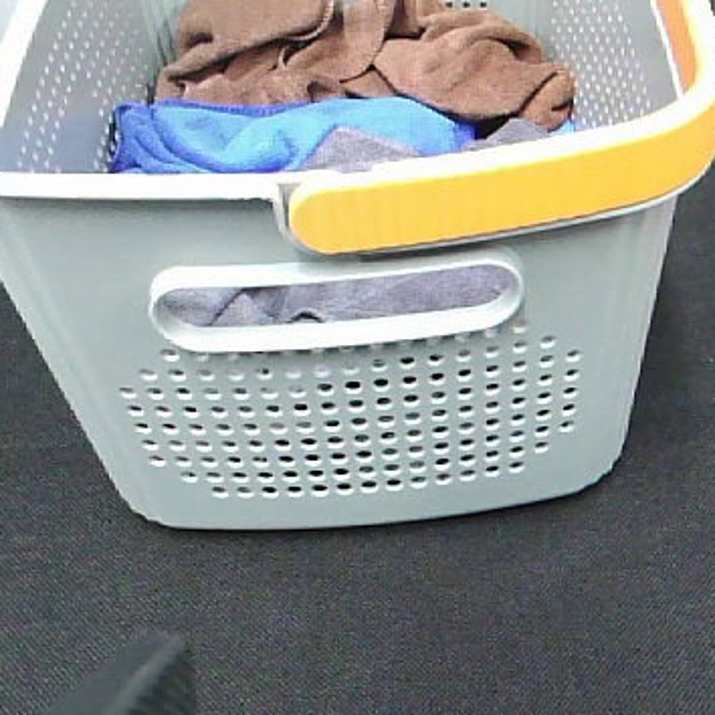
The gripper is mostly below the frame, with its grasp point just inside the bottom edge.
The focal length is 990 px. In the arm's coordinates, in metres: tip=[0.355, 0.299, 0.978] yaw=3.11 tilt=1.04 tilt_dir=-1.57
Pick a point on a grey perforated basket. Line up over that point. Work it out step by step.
Grey perforated basket: at (491, 404)
Where the gripper would land: below the image
Gap right in the image: about 0.013 m
Gap up in the image: about 0.201 m
Image right, in the arm's axes = (cos(yaw), sin(yaw)) = (cos(3.11), sin(3.11)) = (-1.000, 0.032)
Image up, in the arm's axes = (-sin(yaw), cos(yaw)) = (-0.032, -1.000)
Move = gap right * image right + gap up * image up = 0.013 * (-1.000, 0.032) + 0.201 * (-0.032, -1.000) = (-0.019, -0.201) m
New position = tip + move = (0.355, 0.299) + (-0.019, -0.201) = (0.336, 0.098) m
Length of the move = sqrt((-0.019)^2 + (-0.201)^2) = 0.202 m
Lined up to begin with (within 0.02 m)? 0.202 >= 0.02, so no
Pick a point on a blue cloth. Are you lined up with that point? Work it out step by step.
Blue cloth: at (168, 136)
Where the gripper would land: below the image
Gap right in the image: about -0.143 m
Gap up in the image: about 0.376 m
Image right, in the arm's axes = (cos(yaw), sin(yaw)) = (cos(3.11), sin(3.11)) = (-1.000, 0.032)
Image up, in the arm's axes = (-sin(yaw), cos(yaw)) = (-0.032, -1.000)
Move = gap right * image right + gap up * image up = -0.143 * (-1.000, 0.032) + 0.376 * (-0.032, -1.000) = (0.131, -0.381) m
New position = tip + move = (0.355, 0.299) + (0.131, -0.381) = (0.486, -0.082) m
Length of the move = sqrt(0.131^2 + (-0.381)^2) = 0.403 m
Lined up (within 0.02 m)? 0.403 >= 0.02, so no
